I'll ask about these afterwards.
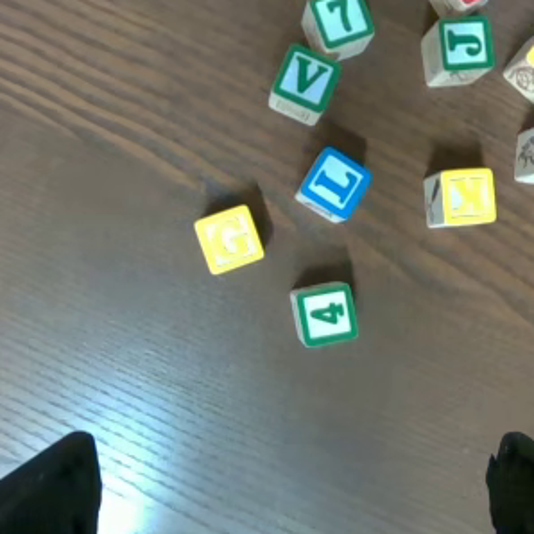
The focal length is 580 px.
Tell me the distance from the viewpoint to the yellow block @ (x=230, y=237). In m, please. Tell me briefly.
Close to 0.311 metres.
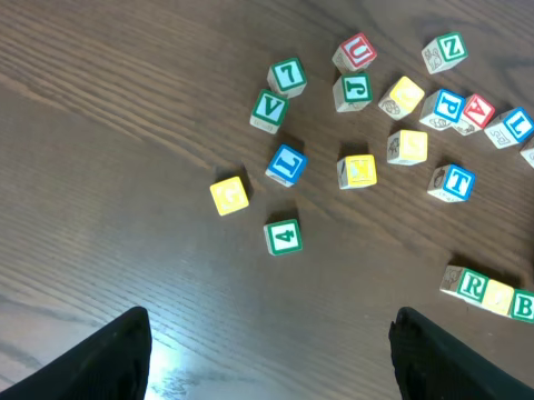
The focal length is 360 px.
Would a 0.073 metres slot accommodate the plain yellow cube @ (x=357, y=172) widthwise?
Yes
